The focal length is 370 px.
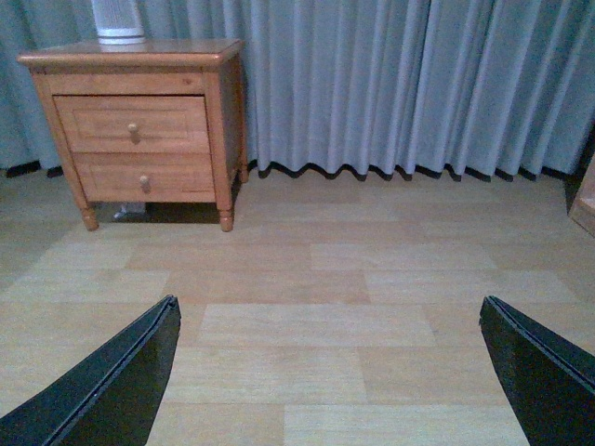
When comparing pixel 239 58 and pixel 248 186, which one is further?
pixel 248 186

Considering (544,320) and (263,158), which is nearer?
(544,320)

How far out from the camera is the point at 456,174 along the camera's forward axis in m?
1.473

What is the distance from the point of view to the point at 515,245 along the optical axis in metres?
1.100

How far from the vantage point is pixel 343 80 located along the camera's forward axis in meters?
1.245

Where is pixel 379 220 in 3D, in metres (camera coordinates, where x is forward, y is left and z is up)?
(1.222, -0.270, 0.022)

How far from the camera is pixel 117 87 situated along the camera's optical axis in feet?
2.885

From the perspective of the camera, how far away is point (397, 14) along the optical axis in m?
1.135

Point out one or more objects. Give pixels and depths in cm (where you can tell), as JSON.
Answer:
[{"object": "nightstand", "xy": [129, 52]}, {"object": "shut drawer", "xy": [131, 124], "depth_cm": 92.5}]

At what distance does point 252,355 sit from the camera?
75.6 centimetres

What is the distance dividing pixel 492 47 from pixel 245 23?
0.783m

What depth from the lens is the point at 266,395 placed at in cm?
67.4

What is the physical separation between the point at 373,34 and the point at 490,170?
653mm

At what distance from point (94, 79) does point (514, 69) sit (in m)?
1.228

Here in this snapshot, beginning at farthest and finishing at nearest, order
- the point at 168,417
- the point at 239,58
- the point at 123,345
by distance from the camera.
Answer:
the point at 239,58, the point at 168,417, the point at 123,345

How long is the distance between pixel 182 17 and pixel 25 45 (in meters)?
0.568

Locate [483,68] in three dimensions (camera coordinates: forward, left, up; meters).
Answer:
(1.184, -0.600, 0.514)

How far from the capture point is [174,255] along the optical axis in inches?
41.05
